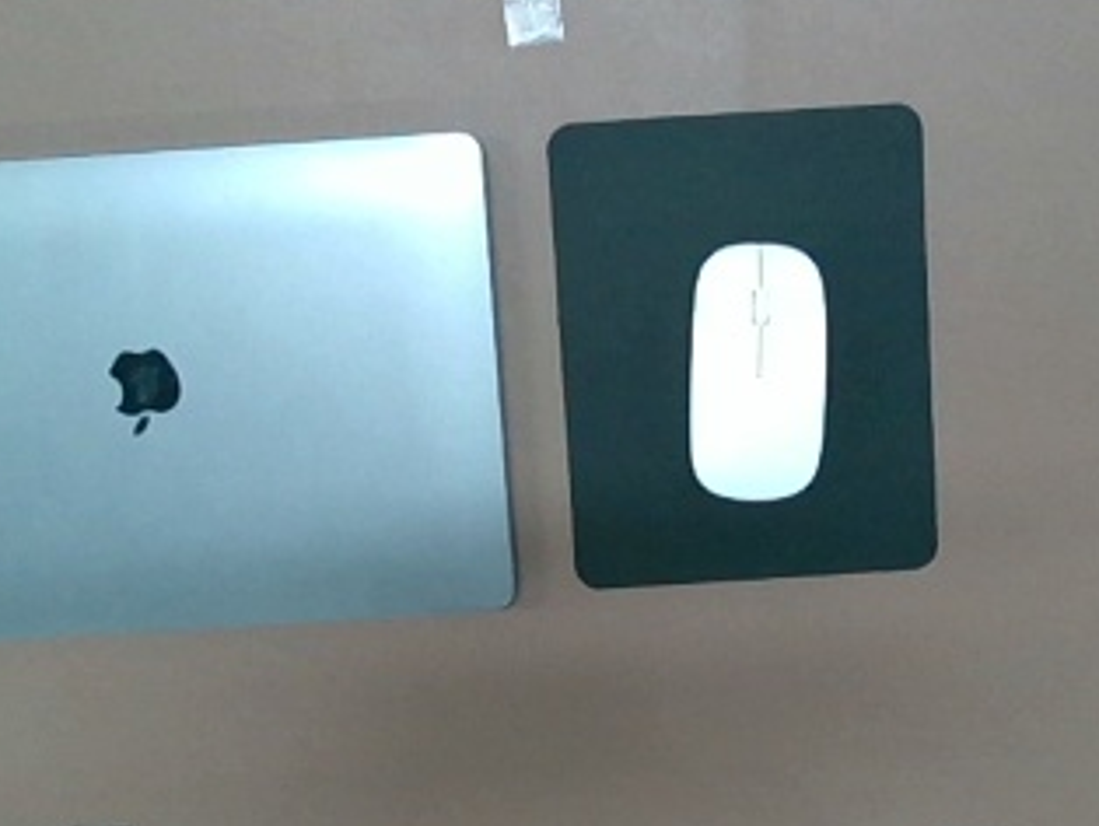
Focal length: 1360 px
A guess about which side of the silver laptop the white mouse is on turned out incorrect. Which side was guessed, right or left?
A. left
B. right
A
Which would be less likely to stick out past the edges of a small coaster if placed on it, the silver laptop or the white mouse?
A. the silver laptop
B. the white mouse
B
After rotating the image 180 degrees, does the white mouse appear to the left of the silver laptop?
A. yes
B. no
A
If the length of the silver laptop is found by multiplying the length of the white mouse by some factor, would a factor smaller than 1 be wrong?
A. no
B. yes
B
